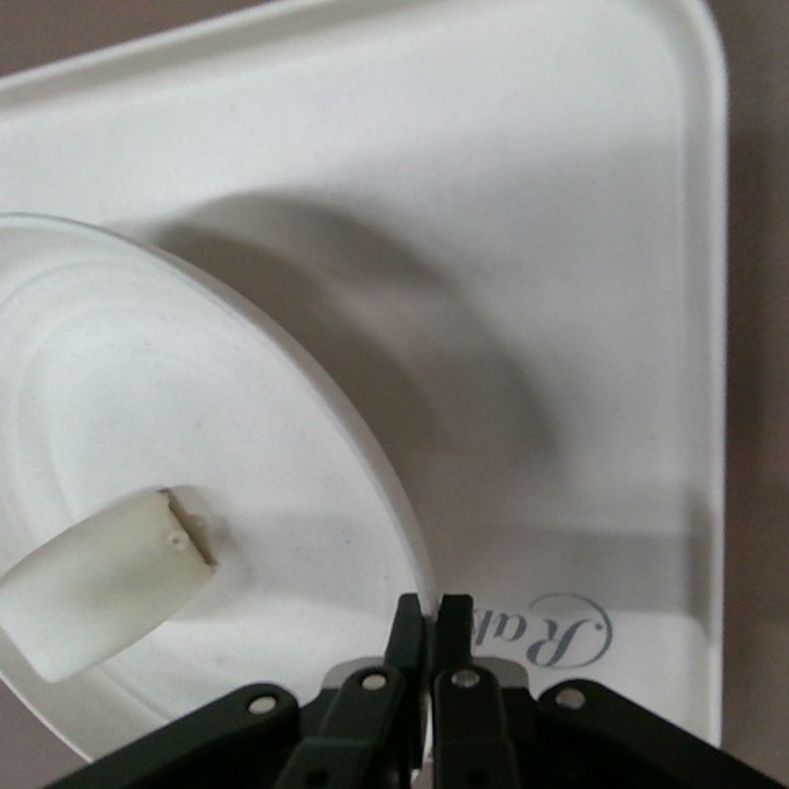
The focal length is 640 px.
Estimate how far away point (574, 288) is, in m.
0.152
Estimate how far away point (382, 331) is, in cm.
17.6
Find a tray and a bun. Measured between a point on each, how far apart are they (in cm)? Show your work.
Tray: at (605, 329), depth ≈ 15.2 cm
Bun: at (101, 579), depth ≈ 18.4 cm
Gap across the image ≈ 15.6 cm
Depth gap = 18.4 − 15.2 = 3.2 cm
Distance = √(gap across the image² + depth gap²) = √(15.6² + 3.2²) = 15.9 cm
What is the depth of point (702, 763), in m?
0.092
